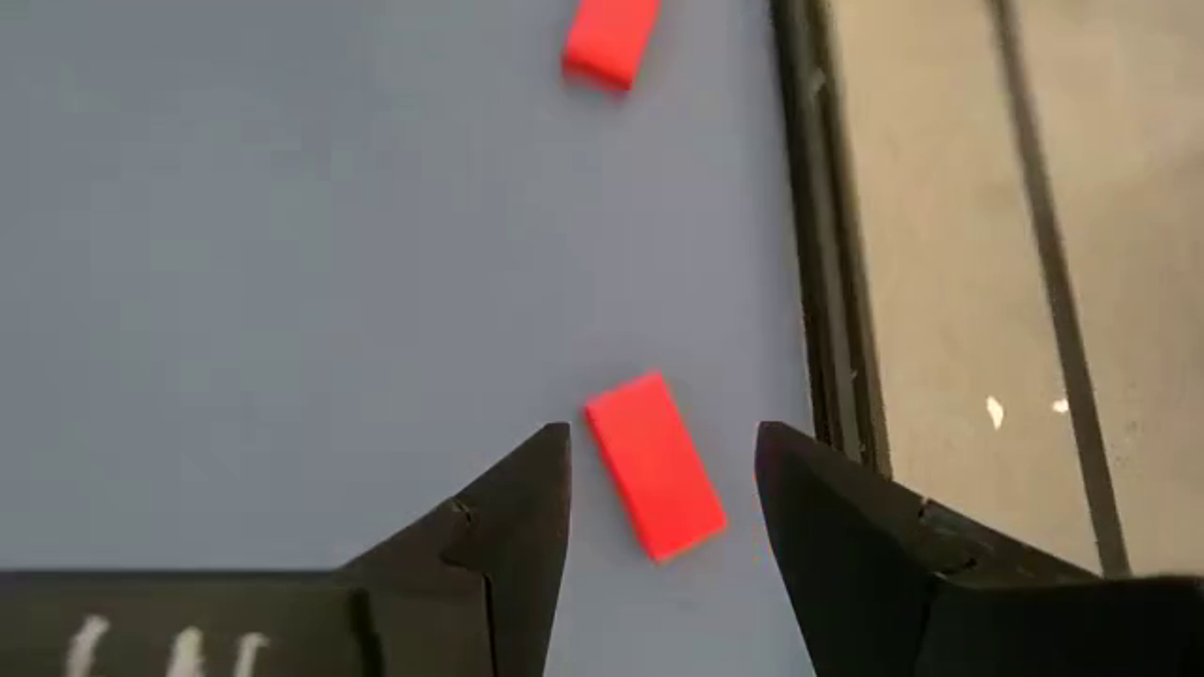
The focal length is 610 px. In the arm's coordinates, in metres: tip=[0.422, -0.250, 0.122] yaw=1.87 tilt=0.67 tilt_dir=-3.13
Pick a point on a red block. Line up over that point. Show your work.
Red block: at (642, 433)
Going straight down, the gripper lands at: (564, 479)
Error right in the image ≈ 0.023 m
Error up in the image ≈ 0.015 m
Image right, in the arm's axes = (cos(yaw), sin(yaw)) = (cos(1.87), sin(1.87)) = (-0.295, 0.956)
Image up, in the arm's axes = (-sin(yaw), cos(yaw)) = (-0.956, -0.295)
Move = error right * image right + error up * image up = 0.023 * (-0.295, 0.956) + 0.015 * (-0.956, -0.295) = (-0.021, 0.018) m
Goal = tip + move = (0.422, -0.250) + (-0.021, 0.018) = (0.401, -0.232) m
Length of the move = sqrt((-0.021)^2 + 0.018^2) = 0.028 m
Lined up before moving (within 0.02 m)? 0.028 >= 0.02, so no
